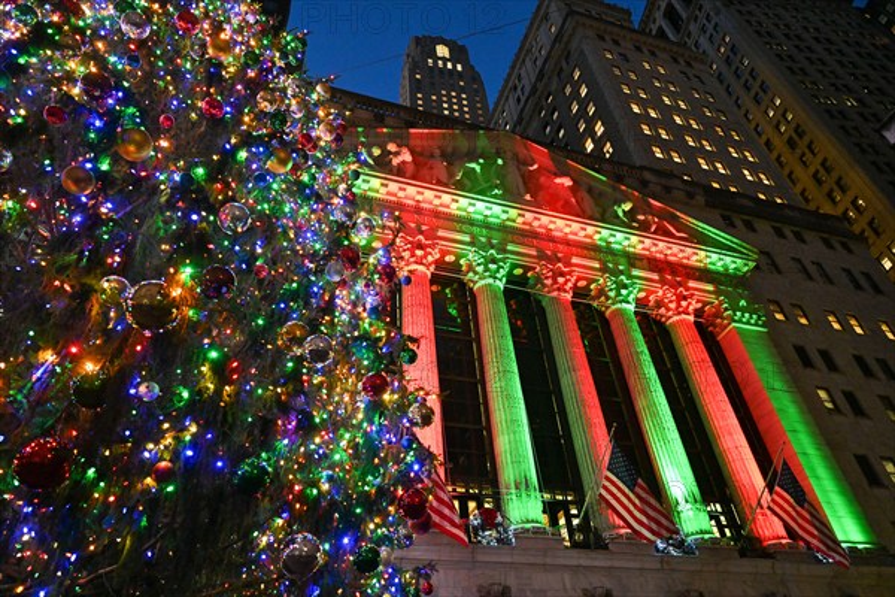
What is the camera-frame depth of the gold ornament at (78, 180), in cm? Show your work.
Opposite edges: (61, 180), (96, 180)
Actual span across the line of sight ≈ 32.5 cm
Span in pixels = 96 - 61 = 35 px
Focal length ≈ 610 px
Depth = focal length · actual span / span in pixels = 610 · 32.5 / 35 = 566.4 cm
